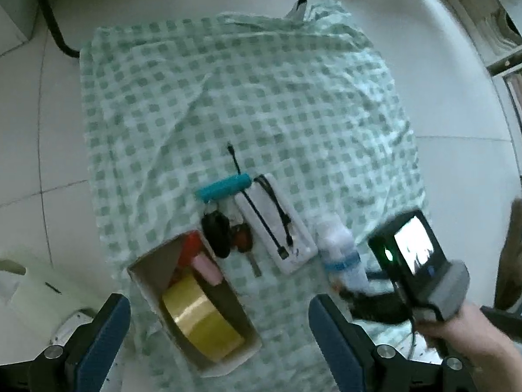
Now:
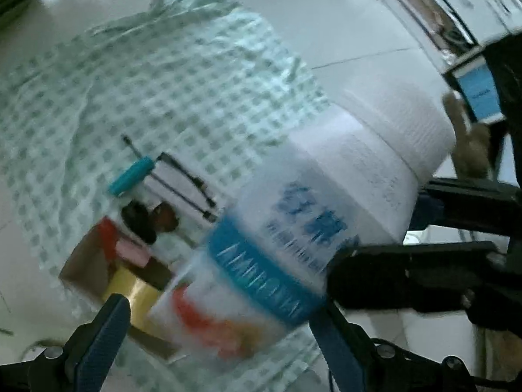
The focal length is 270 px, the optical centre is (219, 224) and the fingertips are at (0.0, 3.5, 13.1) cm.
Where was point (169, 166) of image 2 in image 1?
[263, 192]
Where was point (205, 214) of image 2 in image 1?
[280, 249]
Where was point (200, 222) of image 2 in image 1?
[271, 253]
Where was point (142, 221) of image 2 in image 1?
[219, 233]
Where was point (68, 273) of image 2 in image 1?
[135, 265]
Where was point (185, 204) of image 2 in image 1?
[265, 233]
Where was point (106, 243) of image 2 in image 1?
[187, 253]
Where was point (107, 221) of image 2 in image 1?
[196, 234]
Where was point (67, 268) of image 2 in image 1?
[138, 261]
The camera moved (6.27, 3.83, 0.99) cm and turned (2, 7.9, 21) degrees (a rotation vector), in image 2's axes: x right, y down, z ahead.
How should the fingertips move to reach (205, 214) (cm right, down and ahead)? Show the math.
Match in image 1: (280, 249)
Lens distortion: small
Corrected for the turn = (280, 249) rotated by (-2, -7.9, -21) degrees = (249, 241)
Shift in x = 249 - 205 = 44 px
Pixels from centre = 249 - 219 = 30 px
Depth = (focal length * move right - pixels from centre * move ahead) / shift = (270 * 6.27 - 30 * 0.99) / 44 = (1692.9 - 29.7) / 44 = 1663.2 / 44 = 37.8 cm
Right of the camera = (x - centre x) * depth / focal length = (205 - 219) * 37.8 / 270 = -2.0 cm
Down from the camera = (y - centre y) * depth / focal length = (214 - 224) * 37.8 / 270 = -1.4 cm
From the fingertips = (right, down, depth) - fingertips = (-2.0, -1.4, 37.8) - (0.0, 3.5, 13.1) = (-2.0, -4.9, 24.7) cm
Between the fingers? no
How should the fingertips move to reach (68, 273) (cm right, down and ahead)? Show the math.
Match in image 1: (135, 265)
Lens distortion: too large to triangulate
Depth: about 25.8 cm
Right of the camera: about -16.5 cm
Down from the camera: about 5.3 cm
From the fingertips = (right, down, depth) - fingertips = (-16.5, 5.3, 25.8) - (0.0, 3.5, 13.1) = (-16.5, 1.8, 12.7) cm
Between the fingers? no
